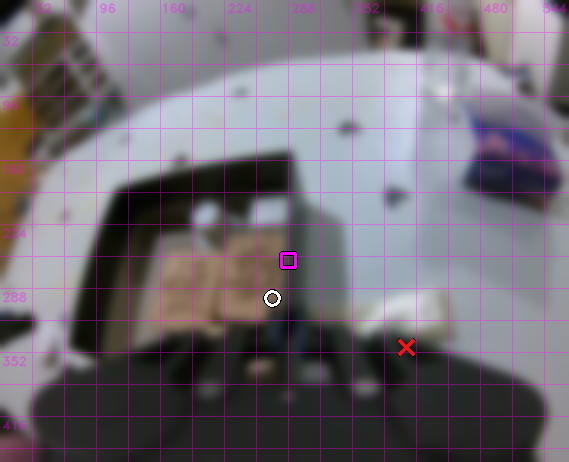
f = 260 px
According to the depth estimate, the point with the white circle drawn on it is 19.2 centimetres from the camera.
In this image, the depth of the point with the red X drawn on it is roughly 7.3 centimetres.
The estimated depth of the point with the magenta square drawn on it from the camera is 15.3 centimetres.
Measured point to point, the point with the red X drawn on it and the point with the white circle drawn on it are 12.9 centimetres apart.
